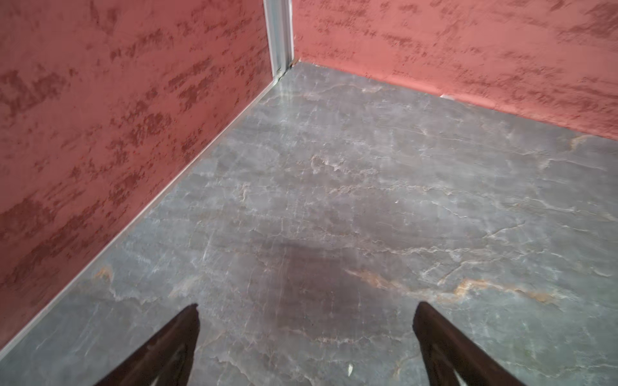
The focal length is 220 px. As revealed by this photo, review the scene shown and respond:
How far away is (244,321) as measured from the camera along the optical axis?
17.6 centimetres

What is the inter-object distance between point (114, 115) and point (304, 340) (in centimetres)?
27.4

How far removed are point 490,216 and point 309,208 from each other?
0.188 m

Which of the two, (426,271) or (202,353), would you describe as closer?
(202,353)

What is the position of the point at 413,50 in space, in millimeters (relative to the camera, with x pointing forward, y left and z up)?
(344, -169, 209)

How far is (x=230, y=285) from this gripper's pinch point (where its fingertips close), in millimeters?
120

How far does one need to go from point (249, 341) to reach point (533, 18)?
45.4cm

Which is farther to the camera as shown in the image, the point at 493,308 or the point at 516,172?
the point at 516,172

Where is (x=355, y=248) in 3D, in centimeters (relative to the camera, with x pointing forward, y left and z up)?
(20.8, -4.7, -5.1)

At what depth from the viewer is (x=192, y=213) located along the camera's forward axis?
0.231 metres

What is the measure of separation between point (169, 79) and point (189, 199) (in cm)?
14.2

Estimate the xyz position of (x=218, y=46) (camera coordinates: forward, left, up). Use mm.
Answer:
(312, 126, 195)

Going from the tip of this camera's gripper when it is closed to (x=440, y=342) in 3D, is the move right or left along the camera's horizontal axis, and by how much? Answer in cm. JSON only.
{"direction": "right", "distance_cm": 4.8}

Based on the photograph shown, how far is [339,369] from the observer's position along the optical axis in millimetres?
158

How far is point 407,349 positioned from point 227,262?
0.534 ft

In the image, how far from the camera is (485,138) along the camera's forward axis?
0.290 m

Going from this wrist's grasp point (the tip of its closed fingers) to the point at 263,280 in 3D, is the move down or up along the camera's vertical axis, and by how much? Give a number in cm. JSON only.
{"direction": "down", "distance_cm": 2.3}

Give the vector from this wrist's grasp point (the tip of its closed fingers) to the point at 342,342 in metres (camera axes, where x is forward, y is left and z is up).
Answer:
(0.073, -0.028, -0.058)

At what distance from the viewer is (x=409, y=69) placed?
0.367m

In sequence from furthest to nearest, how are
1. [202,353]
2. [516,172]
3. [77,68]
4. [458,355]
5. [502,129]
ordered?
[502,129], [516,172], [77,68], [202,353], [458,355]

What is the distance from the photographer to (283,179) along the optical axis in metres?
0.255

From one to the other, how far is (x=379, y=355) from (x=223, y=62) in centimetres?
38.6

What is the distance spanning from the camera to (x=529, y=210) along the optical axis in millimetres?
229

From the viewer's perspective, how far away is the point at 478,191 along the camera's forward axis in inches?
9.59

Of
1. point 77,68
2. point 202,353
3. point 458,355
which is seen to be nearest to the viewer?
point 458,355

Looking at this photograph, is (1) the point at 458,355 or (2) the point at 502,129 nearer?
(1) the point at 458,355

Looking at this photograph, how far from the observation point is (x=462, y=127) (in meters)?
0.303
